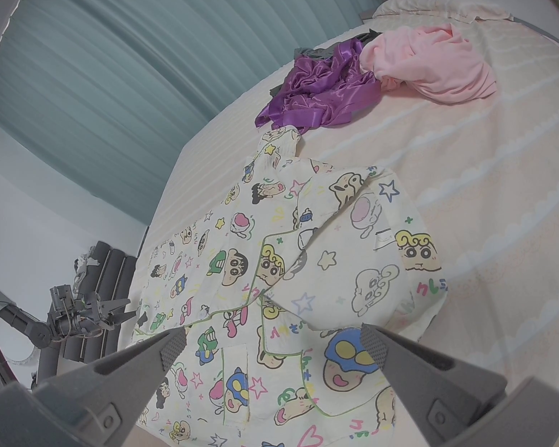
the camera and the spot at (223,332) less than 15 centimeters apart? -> nope
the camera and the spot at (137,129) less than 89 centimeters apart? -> nope
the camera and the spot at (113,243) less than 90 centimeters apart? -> nope
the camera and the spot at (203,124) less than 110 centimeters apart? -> nope
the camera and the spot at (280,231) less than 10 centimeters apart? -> nope
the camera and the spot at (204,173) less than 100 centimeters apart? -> yep
